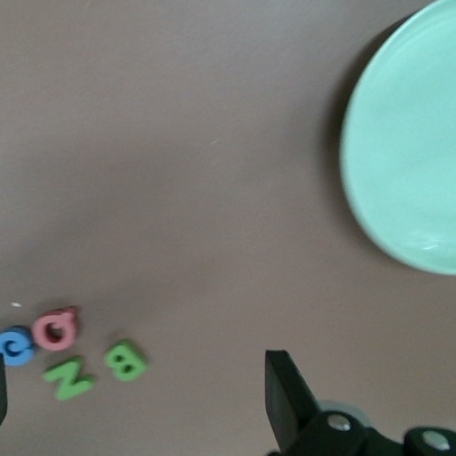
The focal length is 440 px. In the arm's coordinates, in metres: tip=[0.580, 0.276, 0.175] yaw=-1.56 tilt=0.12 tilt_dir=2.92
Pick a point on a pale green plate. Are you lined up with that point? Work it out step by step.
Pale green plate: pixel (434, 141)
Where the gripper would land: (153, 224)
Error right in the picture ≈ 0.203 m
Error up in the picture ≈ 0.062 m
Picture right, in the arm's axes = (cos(yaw), sin(yaw)) = (cos(-1.56), sin(-1.56)) = (0.011, -1.000)
Picture up, in the arm's axes = (-sin(yaw), cos(yaw)) = (1.000, 0.011)
Move = error right × picture right + error up × picture up = 0.203 × (0.011, -1.000) + 0.062 × (1.000, 0.011) = (0.064, -0.202) m
New position = tip + move = (0.580, 0.276) + (0.064, -0.202) = (0.644, 0.074) m
Distance to move = √(0.064² + (-0.202)²) = 0.212 m
Lined up (within 0.02 m)? 0.212 ≥ 0.02, so no
